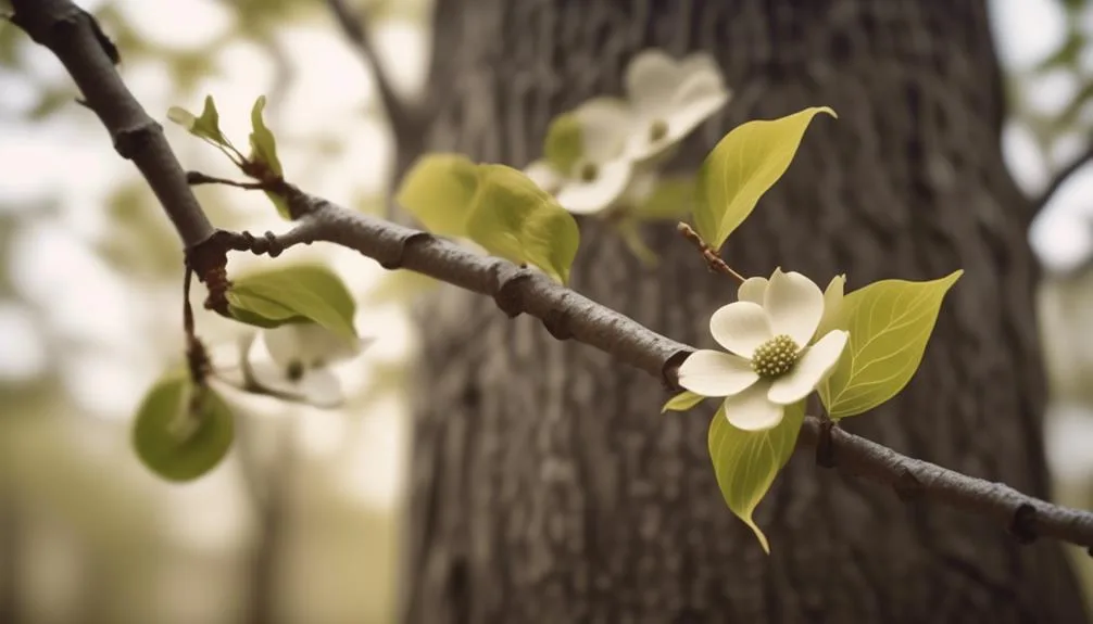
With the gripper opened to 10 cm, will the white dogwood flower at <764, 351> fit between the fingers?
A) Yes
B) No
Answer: A
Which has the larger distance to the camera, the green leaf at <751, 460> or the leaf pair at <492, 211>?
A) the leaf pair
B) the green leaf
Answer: A
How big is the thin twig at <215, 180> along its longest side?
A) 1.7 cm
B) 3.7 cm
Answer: B
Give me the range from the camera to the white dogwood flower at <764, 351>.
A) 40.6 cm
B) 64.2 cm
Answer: A
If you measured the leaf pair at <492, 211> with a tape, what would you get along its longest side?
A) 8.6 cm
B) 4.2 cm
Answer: A
